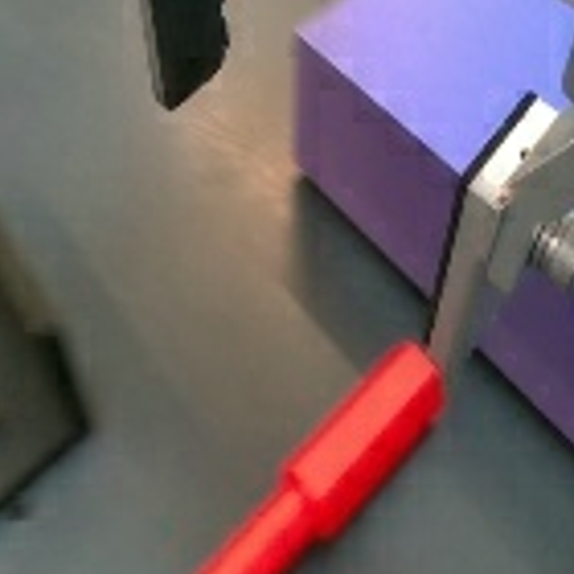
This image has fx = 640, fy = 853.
Prompt: What's the camera's distance to the point at (539, 563)?
Response: About 20.0 cm

Prompt: Determine the distance from the point at (473, 100) to the point at (55, 481).
Response: About 17.2 cm

Prompt: How far does the point at (457, 92) sit from the point at (112, 141)?
Response: About 15.2 cm

Prompt: what is distance of the point at (174, 129) to the camera
Response: About 29.4 cm

Prompt: Looking at this photo, what's the depth of the point at (473, 100)?
Response: About 22.3 cm

